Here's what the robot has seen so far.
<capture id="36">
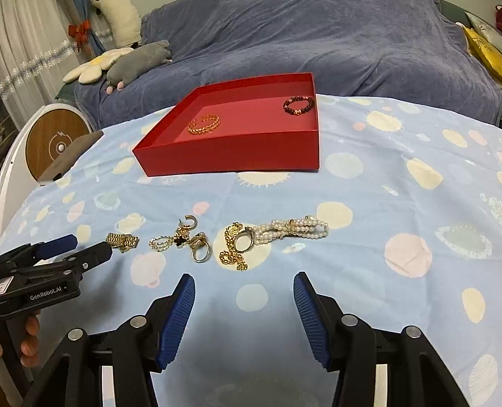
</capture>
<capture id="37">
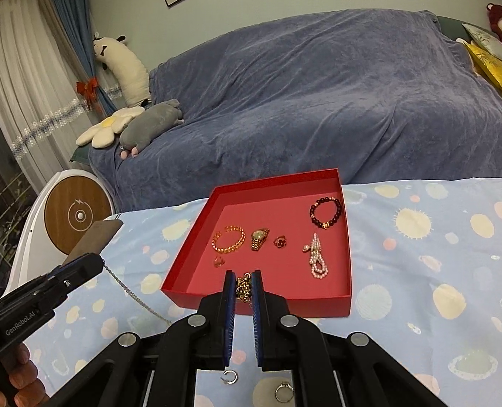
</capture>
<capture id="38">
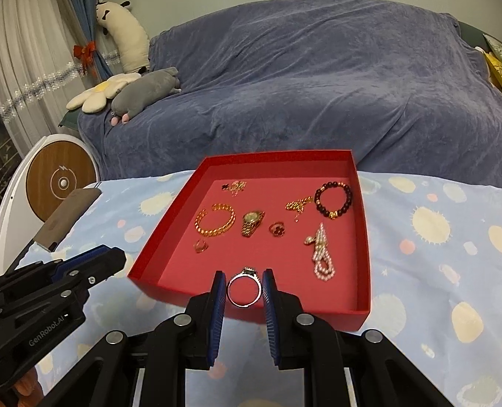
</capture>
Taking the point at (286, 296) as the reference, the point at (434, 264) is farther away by 4 inches.
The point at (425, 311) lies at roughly 6 inches from the camera.
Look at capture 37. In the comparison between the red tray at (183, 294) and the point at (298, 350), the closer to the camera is the point at (298, 350).
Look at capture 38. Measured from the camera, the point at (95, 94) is 39 inches away.
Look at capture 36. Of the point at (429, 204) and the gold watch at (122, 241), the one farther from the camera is the gold watch at (122, 241).
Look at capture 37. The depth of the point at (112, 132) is 45 inches.
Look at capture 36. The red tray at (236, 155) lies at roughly 10 inches from the camera.
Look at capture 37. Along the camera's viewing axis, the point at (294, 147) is 31 inches out.
